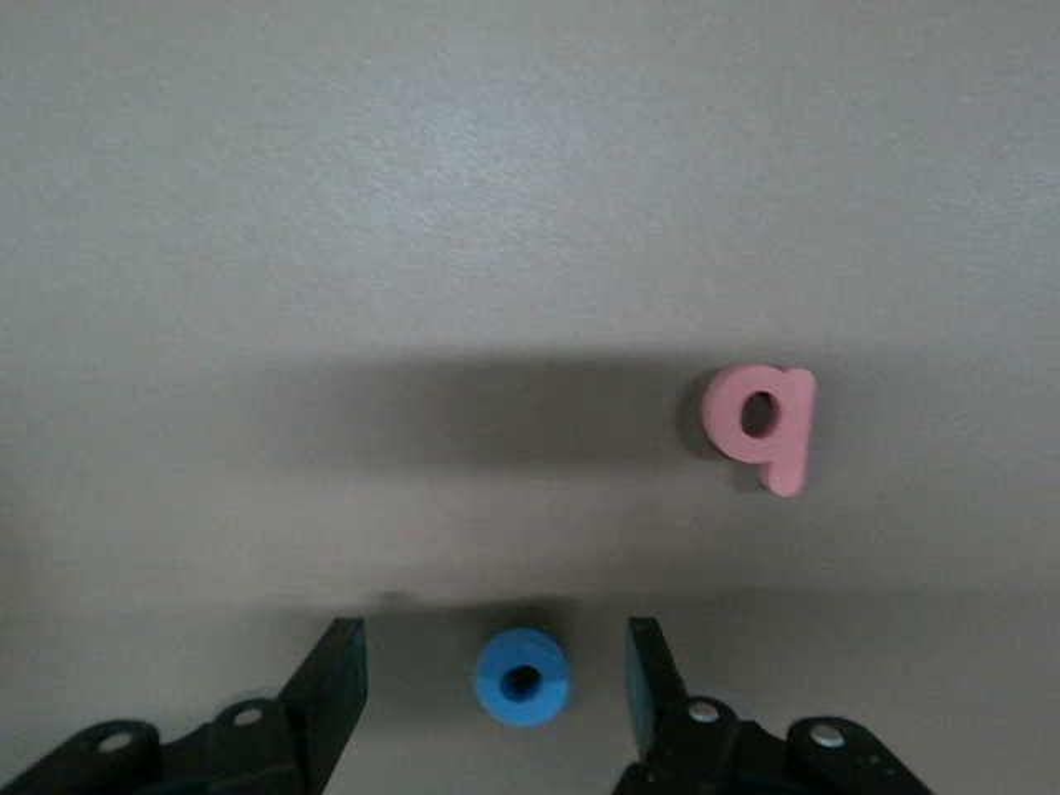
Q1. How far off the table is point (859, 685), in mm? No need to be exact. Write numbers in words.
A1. zero millimetres

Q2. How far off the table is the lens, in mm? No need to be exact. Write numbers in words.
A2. one hundred sixty-one millimetres

